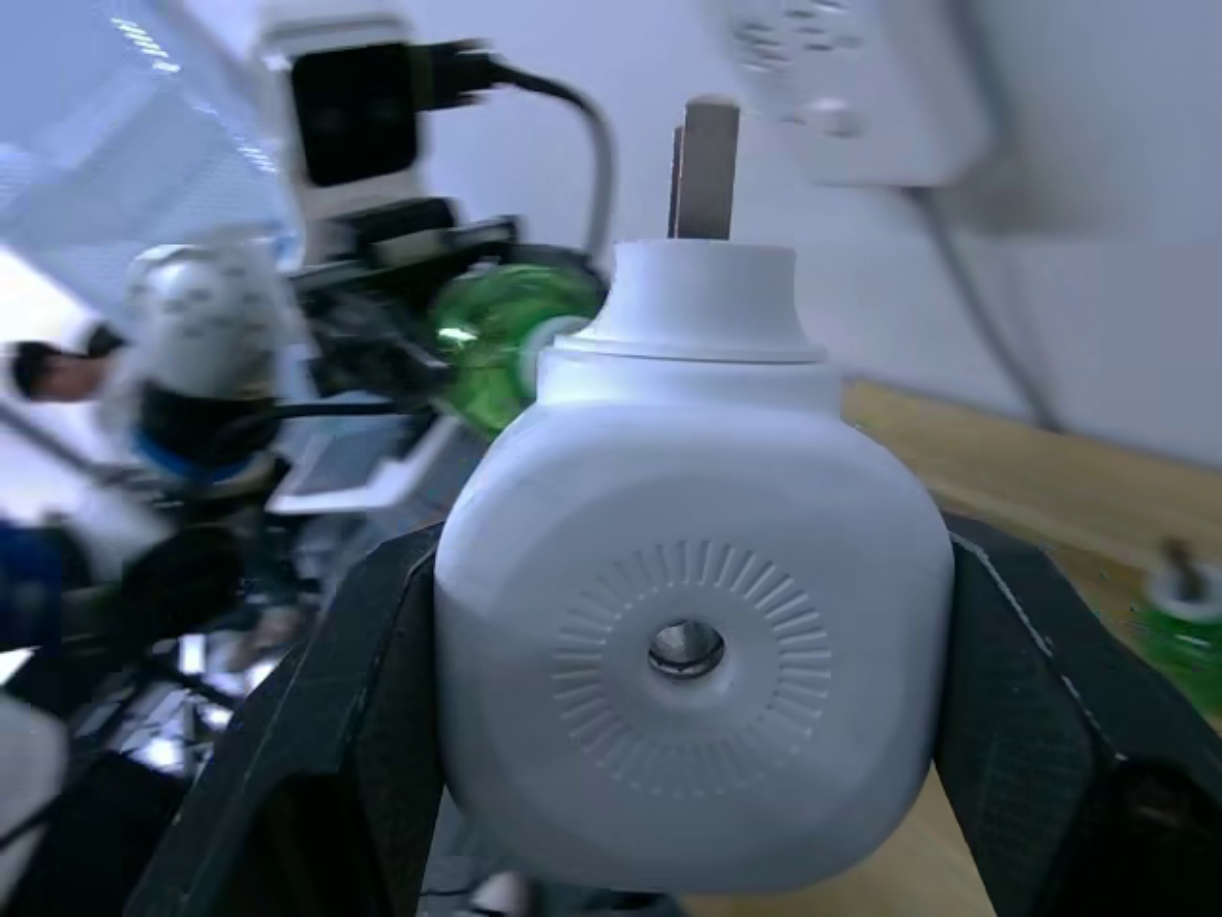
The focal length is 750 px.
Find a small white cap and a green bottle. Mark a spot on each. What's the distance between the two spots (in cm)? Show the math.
Small white cap: at (690, 297), depth ≈ 7.8 cm
Green bottle: at (499, 314), depth ≈ 16.7 cm
Offset in the image plane ≈ 3.7 cm
Depth offset = 16.7 − 7.8 = 8.9 cm
Distance = √(offset in the image plane² + depth offset²) = √(3.7² + 8.9²) = 9.6 cm
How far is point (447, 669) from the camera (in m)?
0.078
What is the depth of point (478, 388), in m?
0.164
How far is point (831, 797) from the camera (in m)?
0.080
